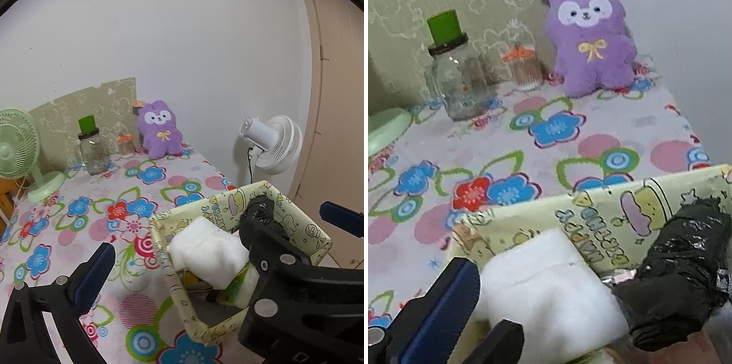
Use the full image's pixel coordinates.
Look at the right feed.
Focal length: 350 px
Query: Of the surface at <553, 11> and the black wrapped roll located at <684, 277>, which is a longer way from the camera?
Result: The surface at <553, 11>, I'd say.
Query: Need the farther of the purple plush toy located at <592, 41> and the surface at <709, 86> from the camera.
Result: The surface at <709, 86>.
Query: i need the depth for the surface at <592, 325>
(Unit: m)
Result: I'd estimate 0.179 metres.
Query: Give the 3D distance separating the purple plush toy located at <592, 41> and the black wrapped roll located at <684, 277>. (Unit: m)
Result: It's about 0.462 metres.
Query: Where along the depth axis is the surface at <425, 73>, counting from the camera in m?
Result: 0.710 metres from the camera.
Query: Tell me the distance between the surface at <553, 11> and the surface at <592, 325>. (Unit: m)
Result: About 0.538 metres.
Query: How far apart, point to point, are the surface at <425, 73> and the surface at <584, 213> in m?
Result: About 0.612 metres, straight-line.
